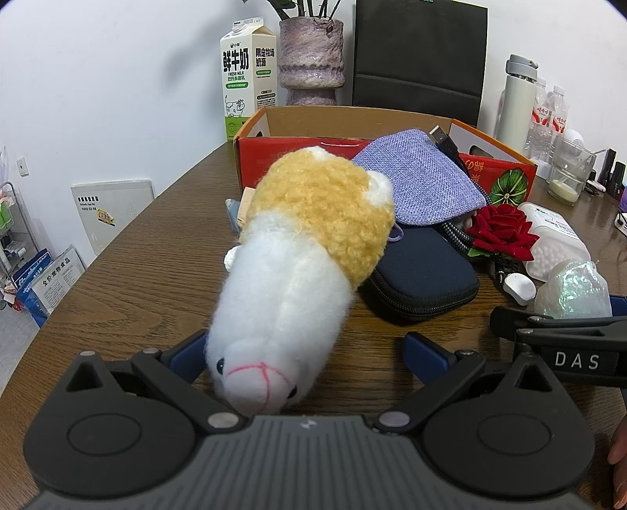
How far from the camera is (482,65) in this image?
1.269ft

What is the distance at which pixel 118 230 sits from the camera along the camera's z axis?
902 mm

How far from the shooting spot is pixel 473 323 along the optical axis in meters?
0.167

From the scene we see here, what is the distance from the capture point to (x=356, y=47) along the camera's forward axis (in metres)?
0.427

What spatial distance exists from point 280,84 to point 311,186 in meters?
0.511

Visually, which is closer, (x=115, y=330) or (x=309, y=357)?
(x=309, y=357)

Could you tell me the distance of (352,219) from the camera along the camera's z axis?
102 millimetres

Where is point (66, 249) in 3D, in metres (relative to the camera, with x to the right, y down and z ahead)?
(-1.108, -0.058, 0.990)

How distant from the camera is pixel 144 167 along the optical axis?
74.9 cm

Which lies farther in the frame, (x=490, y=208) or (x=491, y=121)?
(x=491, y=121)

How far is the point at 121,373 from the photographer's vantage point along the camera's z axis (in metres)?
0.078

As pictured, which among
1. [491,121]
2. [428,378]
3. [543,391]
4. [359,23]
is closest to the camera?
[543,391]

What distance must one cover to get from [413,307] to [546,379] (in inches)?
3.41

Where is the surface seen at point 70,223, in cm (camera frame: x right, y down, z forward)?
(-101.4, -16.4, 92.5)

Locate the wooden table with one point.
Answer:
(137, 267)

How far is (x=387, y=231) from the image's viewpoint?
0.363ft

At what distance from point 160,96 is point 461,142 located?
2.354 ft

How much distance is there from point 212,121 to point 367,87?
0.400 meters
